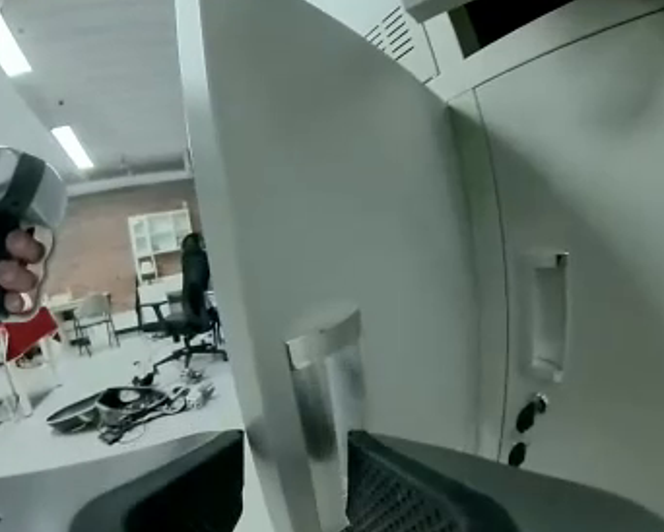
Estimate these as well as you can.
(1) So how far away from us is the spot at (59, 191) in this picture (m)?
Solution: It's about 0.119 m away.
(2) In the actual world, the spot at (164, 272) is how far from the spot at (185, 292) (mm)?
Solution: They're about 2727 mm apart.
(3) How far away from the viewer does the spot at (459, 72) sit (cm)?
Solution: The spot at (459, 72) sits about 23.9 cm away.
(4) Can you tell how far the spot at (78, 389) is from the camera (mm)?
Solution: Looks like 1746 mm.
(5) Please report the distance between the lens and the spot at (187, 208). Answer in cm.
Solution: That's 459.8 cm.
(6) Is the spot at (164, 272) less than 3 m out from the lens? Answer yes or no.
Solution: No.
